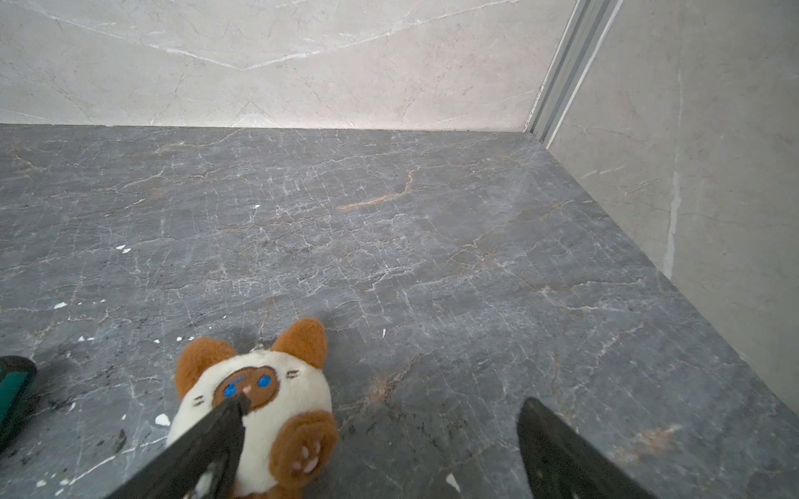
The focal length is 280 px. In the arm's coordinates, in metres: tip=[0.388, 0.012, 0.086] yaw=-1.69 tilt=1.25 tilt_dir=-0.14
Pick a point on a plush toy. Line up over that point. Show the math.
Plush toy: pixel (289, 423)
Spot straight below the gripper: (381, 461)
Gap right in the picture ≈ -0.043 m
Gap up in the picture ≈ 0.005 m
Picture right, in the arm's axes = (cos(yaw), sin(yaw)) = (cos(-1.69), sin(-1.69)) = (-0.119, -0.993)
Picture up, in the arm's axes = (-sin(yaw), cos(yaw)) = (0.993, -0.119)
Move = gap right · picture right + gap up · picture up = -0.043 · (-0.119, -0.993) + 0.005 · (0.993, -0.119) = (0.010, 0.042) m
New position = tip + move = (0.388, 0.012) + (0.010, 0.042) = (0.398, 0.054) m
Distance to move = √(0.010² + 0.042²) = 0.043 m
Lined up already (within 0.02 m)? 0.043 ≥ 0.02, so no
